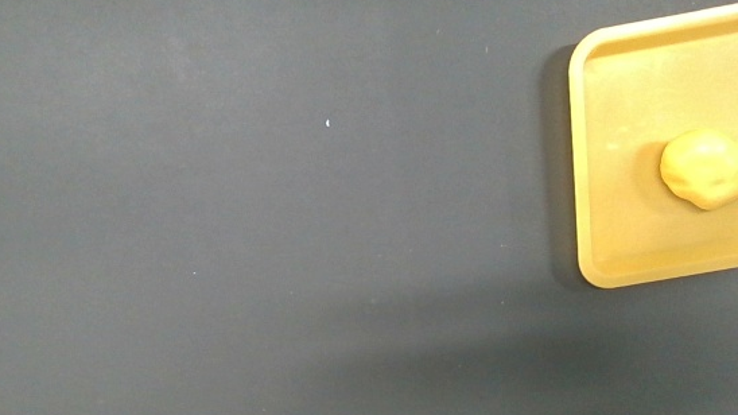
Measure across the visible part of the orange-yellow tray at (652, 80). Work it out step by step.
Real size ~ 25.9 cm
Edge pixels: (653, 20), (653, 279)
Size in pixels = 279 - 20 = 259 px
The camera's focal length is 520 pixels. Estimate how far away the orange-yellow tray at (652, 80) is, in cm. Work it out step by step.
Distance = focal length * real size / size in pixels = 520 * 25.9 / 259 = 52.0 cm
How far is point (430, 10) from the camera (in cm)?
52.2
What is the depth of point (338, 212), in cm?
56.9
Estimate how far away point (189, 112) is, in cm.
54.4
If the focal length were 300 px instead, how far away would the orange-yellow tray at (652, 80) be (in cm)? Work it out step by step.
Distance = focal length * real size / size in pixels = 300 * 25.9 / 259 = 30.0 cm
